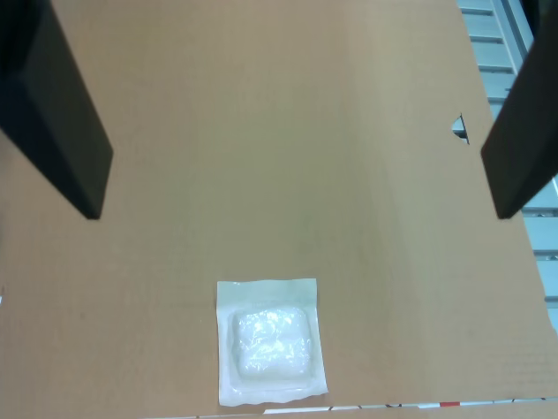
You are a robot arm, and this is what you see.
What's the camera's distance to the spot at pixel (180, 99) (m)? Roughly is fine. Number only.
0.47
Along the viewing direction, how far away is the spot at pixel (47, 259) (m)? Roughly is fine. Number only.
0.39
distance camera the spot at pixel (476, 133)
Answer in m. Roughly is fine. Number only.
0.50
